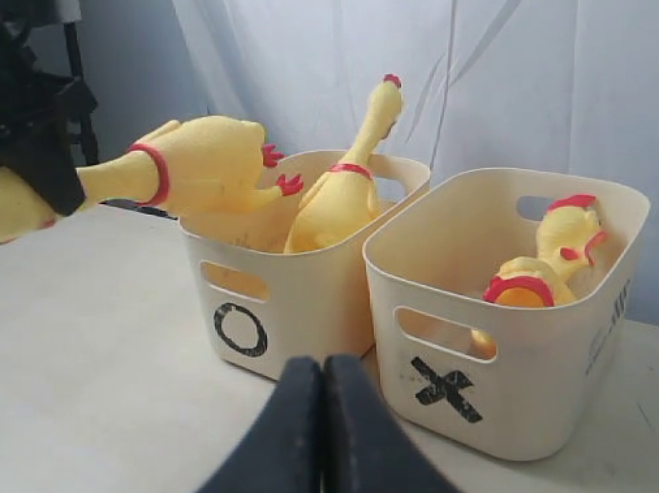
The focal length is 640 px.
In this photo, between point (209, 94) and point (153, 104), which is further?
point (153, 104)

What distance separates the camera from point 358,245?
1.726 ft

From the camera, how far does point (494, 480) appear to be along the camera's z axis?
46.8 cm

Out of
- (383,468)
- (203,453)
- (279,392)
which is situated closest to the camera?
(383,468)

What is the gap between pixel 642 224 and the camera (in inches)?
19.44

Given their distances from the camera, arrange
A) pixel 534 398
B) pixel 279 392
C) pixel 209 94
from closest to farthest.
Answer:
pixel 279 392
pixel 534 398
pixel 209 94

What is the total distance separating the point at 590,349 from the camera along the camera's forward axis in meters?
0.46

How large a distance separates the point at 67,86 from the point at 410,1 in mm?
466

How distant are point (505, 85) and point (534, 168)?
0.339 ft

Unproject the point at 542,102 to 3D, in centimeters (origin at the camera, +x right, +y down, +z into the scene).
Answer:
(23.5, -16.0, 71.2)

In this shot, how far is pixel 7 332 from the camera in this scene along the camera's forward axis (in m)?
0.71

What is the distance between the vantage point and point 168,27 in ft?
3.58

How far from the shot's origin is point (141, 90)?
1.20 meters

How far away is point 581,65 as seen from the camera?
67.2 centimetres

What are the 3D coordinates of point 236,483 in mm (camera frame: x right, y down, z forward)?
(-11, 28, 77)

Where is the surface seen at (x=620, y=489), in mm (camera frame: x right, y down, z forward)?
(200, 168, 453)

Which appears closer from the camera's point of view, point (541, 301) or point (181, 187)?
point (541, 301)

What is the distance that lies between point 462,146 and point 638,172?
0.20m

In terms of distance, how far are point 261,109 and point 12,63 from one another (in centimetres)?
62.1

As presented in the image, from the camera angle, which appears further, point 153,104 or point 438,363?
point 153,104

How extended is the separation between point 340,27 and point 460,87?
180 millimetres

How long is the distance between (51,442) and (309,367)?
0.51m

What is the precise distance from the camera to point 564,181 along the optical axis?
60.8 centimetres
